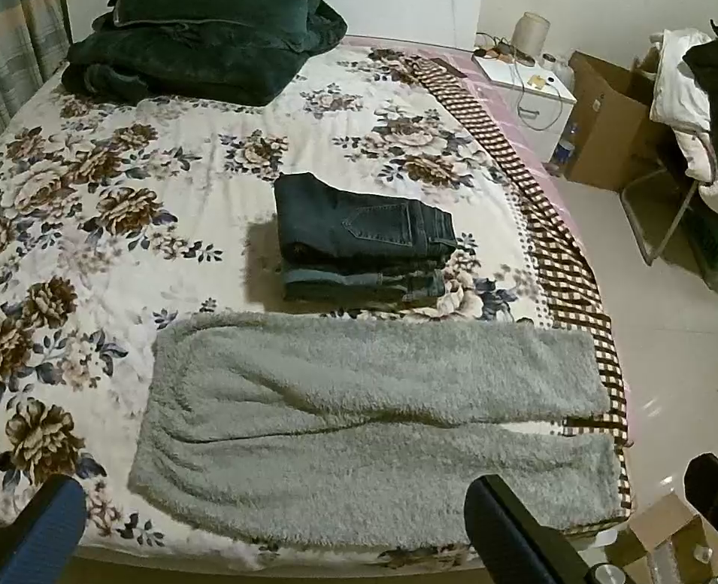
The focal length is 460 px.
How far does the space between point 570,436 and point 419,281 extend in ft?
1.440

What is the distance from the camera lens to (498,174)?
1306 millimetres

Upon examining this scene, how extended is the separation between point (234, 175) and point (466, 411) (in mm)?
804

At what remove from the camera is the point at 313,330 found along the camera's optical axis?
0.899 meters

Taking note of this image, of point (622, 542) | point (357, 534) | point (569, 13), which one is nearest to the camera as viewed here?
point (357, 534)

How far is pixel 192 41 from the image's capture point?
4.459 feet

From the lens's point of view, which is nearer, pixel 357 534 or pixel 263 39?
pixel 357 534

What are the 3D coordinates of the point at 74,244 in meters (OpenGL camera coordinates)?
(-0.667, 0.131, -0.964)

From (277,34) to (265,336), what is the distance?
1.239 meters

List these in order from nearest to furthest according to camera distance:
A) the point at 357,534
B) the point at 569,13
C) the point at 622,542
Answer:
the point at 357,534 < the point at 622,542 < the point at 569,13

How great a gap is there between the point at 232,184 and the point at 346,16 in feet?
4.381

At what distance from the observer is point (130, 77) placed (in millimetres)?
1309

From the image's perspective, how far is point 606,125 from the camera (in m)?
2.119

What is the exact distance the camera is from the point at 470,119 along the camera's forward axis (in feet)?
5.038

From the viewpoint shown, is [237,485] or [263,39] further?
[263,39]

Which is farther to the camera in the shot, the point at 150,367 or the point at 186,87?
the point at 186,87

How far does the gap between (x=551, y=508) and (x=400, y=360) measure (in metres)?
0.412

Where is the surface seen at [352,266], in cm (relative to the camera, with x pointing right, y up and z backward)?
(-1.1, 4.7, -88.3)

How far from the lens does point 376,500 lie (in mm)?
728

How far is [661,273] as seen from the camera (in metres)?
2.173

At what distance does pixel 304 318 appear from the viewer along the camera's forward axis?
91.0cm

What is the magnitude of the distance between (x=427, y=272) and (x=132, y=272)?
627 mm

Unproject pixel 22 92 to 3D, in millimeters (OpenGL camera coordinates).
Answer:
(-1386, 932, -1502)
